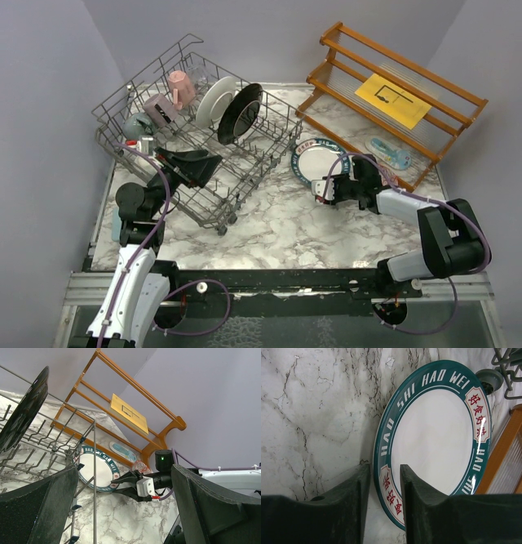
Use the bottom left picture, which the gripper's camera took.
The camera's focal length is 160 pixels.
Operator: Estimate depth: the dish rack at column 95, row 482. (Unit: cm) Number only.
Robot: 32.0
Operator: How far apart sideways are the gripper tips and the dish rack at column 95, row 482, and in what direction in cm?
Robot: left: 6.6
